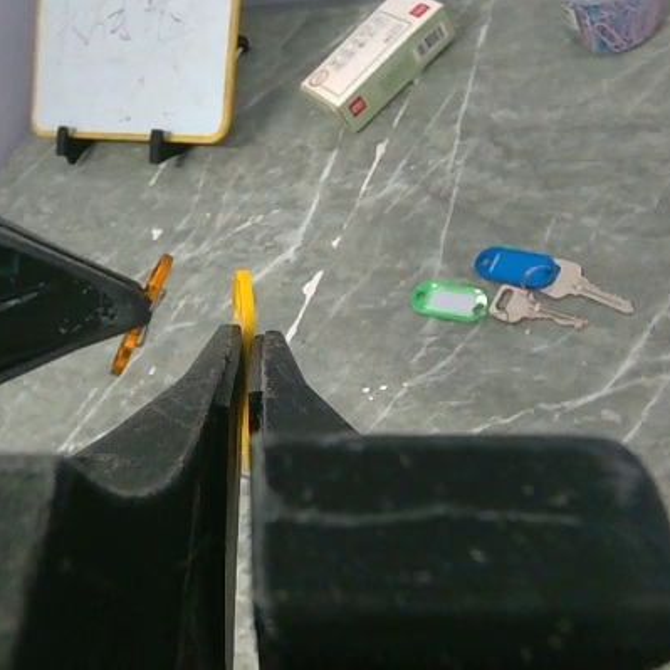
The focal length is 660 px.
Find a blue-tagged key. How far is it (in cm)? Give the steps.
Location: (521, 267)
Opposite edges: (475, 261), (556, 275)
Span in pixels = √((556 − 475)² + (275 − 261)²) = 82 px
Real span ≈ 4.8 cm
Depth = focal length × real span / span in pixels = 660 × 4.8 / 82 = 38.6 cm
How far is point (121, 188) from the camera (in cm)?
63.7
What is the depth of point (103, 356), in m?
0.52
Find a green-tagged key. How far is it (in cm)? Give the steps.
Location: (439, 299)
Opposite edges: (414, 294), (488, 308)
Span in pixels = √((488 − 414)² + (308 − 294)²) = 75 px
Real span ≈ 4.7 cm
Depth = focal length × real span / span in pixels = 660 × 4.7 / 75 = 41.4 cm
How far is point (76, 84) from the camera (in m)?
0.68
